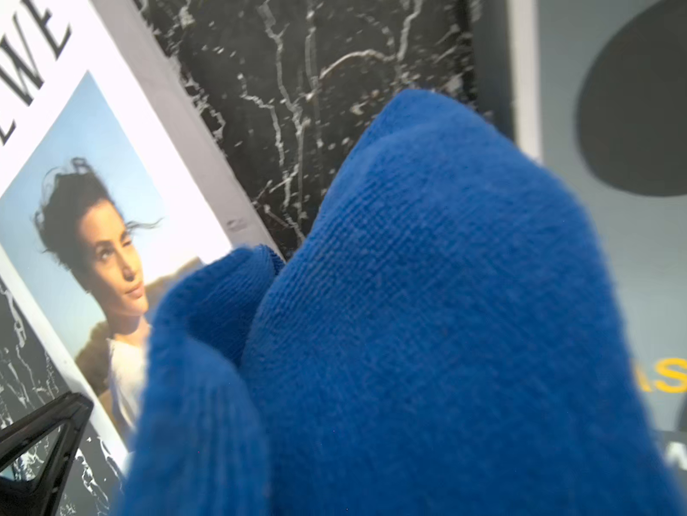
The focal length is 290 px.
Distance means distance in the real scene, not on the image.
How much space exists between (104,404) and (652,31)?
296 millimetres

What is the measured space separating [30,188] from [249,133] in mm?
122

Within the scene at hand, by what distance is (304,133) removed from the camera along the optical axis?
0.157 metres

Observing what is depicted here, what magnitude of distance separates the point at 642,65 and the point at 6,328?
0.439 m

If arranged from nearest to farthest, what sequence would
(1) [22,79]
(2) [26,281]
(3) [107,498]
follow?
(1) [22,79] → (2) [26,281] → (3) [107,498]

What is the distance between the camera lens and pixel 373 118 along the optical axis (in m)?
0.150

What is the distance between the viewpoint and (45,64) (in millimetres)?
122

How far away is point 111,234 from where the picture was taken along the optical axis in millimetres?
139

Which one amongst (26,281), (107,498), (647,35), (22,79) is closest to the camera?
(647,35)

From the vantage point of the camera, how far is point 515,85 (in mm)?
107

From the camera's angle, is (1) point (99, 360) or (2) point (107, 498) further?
(2) point (107, 498)

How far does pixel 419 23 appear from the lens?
0.140 m

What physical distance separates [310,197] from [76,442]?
205 mm

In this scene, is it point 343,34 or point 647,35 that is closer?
point 647,35

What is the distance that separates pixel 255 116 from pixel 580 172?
0.148 m

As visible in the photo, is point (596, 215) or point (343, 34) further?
point (343, 34)

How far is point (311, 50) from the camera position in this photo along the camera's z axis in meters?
0.149

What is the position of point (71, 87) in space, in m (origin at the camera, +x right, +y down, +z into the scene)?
(-0.129, -0.075, 0.124)

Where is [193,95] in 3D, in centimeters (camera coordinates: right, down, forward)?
(-8.9, -9.0, 16.2)

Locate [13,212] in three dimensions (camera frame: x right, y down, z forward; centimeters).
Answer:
(-18.8, -2.4, 14.4)

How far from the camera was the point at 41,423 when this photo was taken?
14.2cm

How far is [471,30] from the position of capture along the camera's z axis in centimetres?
13.7

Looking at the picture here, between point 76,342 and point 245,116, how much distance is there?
0.538 ft
